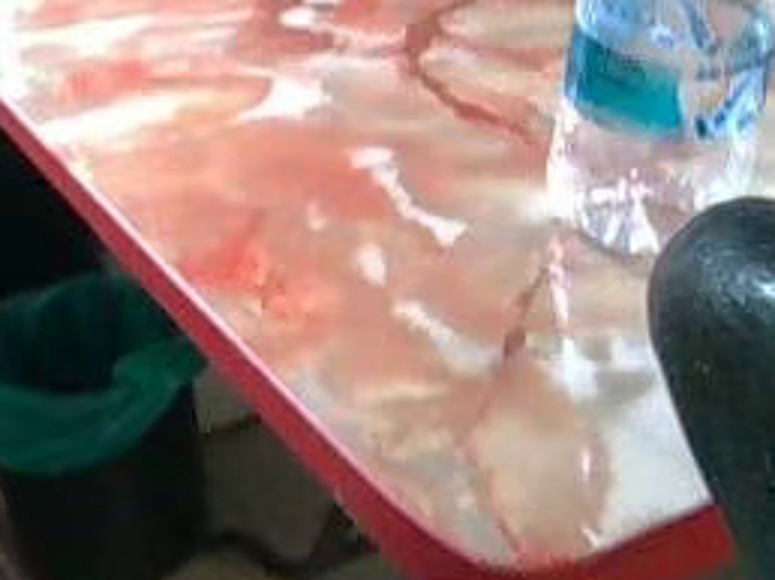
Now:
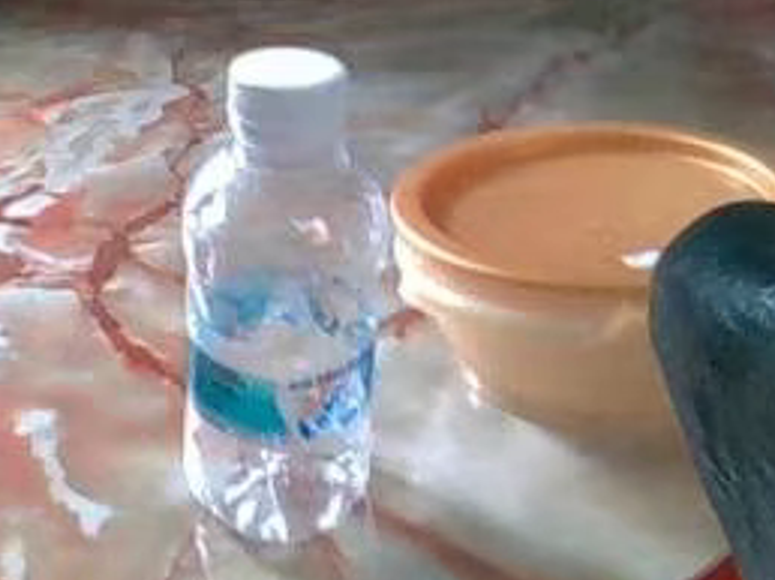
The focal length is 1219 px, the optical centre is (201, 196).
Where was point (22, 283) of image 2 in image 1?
[335, 53]
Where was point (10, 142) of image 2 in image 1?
out of view
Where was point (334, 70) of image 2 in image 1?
out of view
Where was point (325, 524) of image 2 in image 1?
hidden
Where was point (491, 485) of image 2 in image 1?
out of view
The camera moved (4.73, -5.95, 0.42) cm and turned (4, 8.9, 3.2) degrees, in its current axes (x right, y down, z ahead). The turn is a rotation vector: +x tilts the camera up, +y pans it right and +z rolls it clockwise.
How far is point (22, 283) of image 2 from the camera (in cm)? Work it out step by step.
In image 1: (335, 53)
Lens distortion: small
With the camera's turn undone = (335, 53) rotated by (-4, -8.9, -3.2) degrees = (139, 137)
Parallax in y = 137 − 283 = -146 px
Pixels from centre = 137 − 196 = -59 px
Depth = (focal length × move down − pixels from centre × move ahead) ÷ parallax = (1219 × (-5.95) − (-59) × 0.42) ÷ (-146) = (-7253.05 − (-24.78)) ÷ (-146) = -7228.27 ÷ (-146) = 49.5 cm
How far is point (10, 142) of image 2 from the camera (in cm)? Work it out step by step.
In image 1: out of view, so can't triangulate
Depth ≈ 66.1 cm
